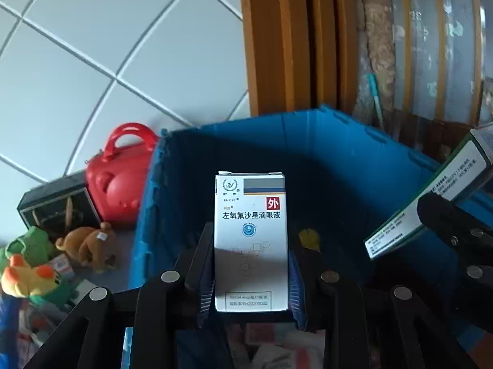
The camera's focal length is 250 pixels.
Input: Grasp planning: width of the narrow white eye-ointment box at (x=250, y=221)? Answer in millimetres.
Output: 31 mm
